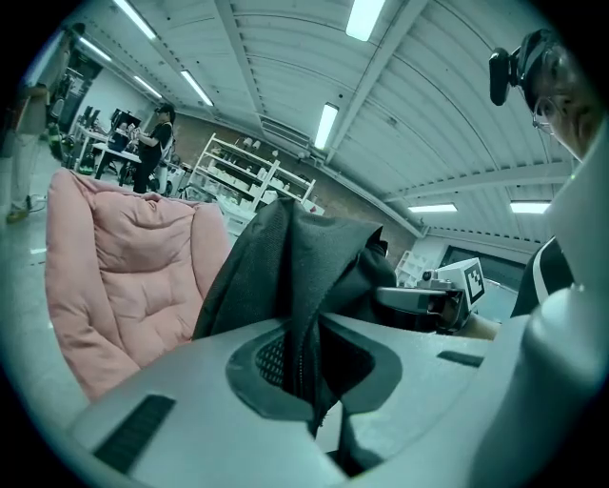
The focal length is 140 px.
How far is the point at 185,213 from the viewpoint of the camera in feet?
1.482

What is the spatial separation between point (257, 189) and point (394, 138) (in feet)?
9.872

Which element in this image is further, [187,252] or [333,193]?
[333,193]

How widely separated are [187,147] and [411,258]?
7.481 meters

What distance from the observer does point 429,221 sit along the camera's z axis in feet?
11.101

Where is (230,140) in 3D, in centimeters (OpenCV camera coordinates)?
(-207.8, -282.6, 319.3)

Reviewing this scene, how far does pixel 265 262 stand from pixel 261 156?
4004 millimetres

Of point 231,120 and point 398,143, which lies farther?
point 231,120

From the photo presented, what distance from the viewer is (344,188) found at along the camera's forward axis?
12.648 feet

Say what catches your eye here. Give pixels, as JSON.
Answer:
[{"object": "pink seat", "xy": [114, 277]}]

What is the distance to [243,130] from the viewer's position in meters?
3.203

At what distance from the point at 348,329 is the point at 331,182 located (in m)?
4.151

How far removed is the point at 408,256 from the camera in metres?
3.997

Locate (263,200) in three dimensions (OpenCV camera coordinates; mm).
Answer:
(-1037, -1023, 3297)

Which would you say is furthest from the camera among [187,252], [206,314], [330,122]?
[330,122]

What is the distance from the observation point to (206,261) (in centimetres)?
53.0

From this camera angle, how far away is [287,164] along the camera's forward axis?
3.518m

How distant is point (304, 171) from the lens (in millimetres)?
3625
